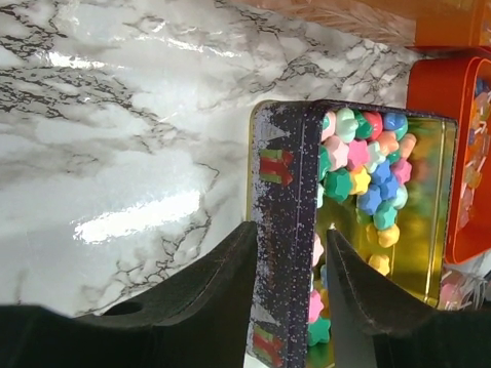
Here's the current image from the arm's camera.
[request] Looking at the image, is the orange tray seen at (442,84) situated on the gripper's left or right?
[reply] right
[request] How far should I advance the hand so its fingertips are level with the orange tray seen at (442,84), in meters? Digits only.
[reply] 0.205
